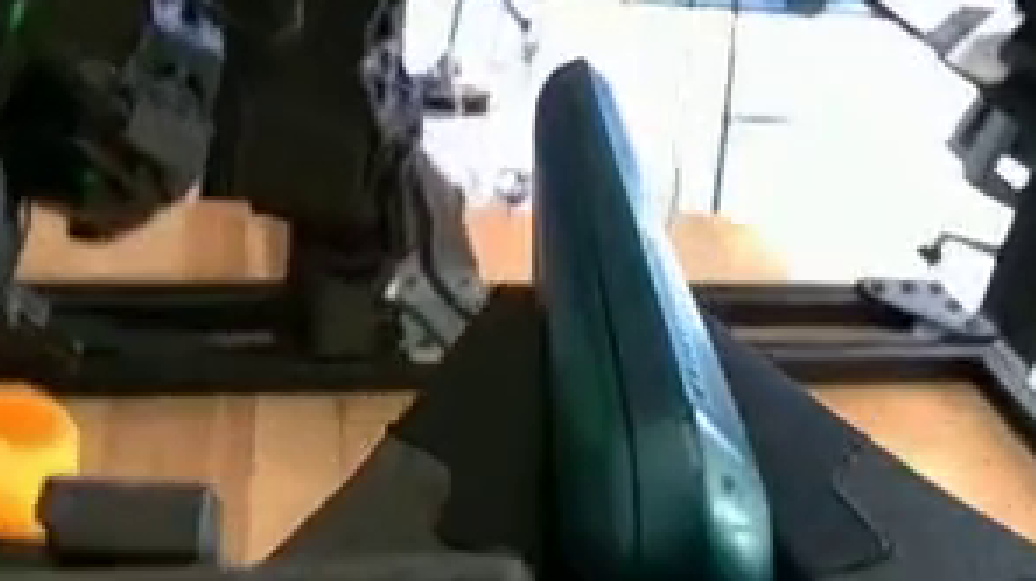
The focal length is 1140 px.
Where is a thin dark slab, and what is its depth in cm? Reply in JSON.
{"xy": [610, 365], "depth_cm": 7.8}
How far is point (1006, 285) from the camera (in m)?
1.284
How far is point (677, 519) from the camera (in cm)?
6.4
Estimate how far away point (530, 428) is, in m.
0.077
